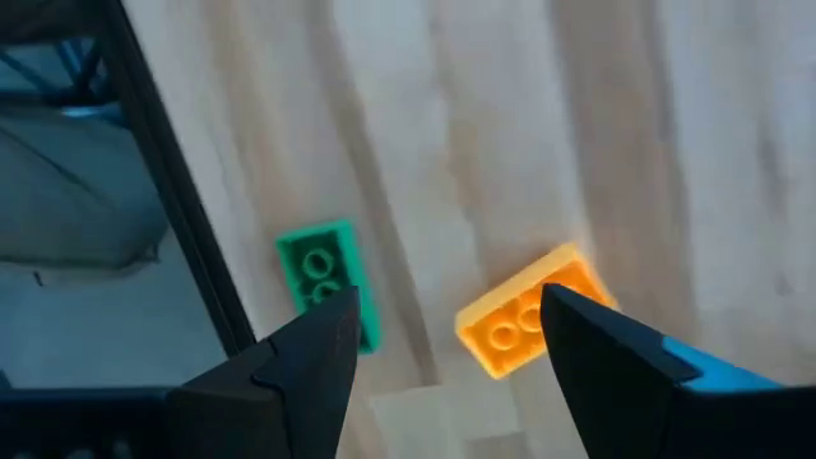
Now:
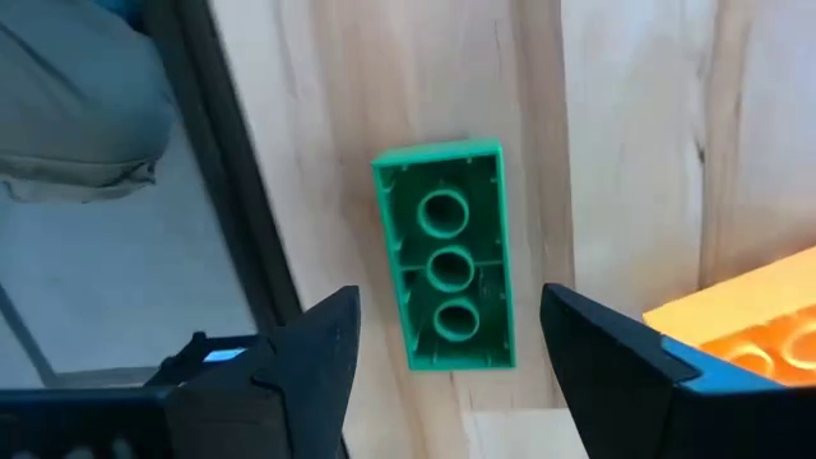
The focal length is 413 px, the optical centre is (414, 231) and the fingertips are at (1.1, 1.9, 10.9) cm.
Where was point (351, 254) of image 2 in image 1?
[280, 296]
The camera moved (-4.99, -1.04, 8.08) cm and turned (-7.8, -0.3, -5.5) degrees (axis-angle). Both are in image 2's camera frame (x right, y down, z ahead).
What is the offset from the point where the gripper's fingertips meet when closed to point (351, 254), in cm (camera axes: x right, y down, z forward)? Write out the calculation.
In image 1: (280, 296)
Lens distortion: small
With the camera's turn undone = (280, 296) rotated by (7.8, 0.3, 5.5) degrees = (281, 226)
Disparity in x = 281 - 351 = -70 px
Pixels from centre = 281 - 414 = -133 px
Depth = (focal length × move right - pixels from centre × move ahead) / disparity = (413 × (-4.99) - (-133) × 8.08) / (-70) = (-2060.87 - (-1074.64)) / (-70) = -986.23 / (-70) = 14.1 cm
Right of the camera = (x - centre x) × depth / focal length = (351 - 414) × 14.1 / 413 = -2.2 cm
Down from the camera = (y - centre y) × depth / focal length = (254 - 231) × 14.1 / 413 = 0.8 cm
From the fingertips = (right, down, depth) - fingertips = (-2.2, 0.8, 14.1) - (1.1, 1.9, 10.9) = (-3.3, -1.1, 3.2) cm
Between the fingers? no
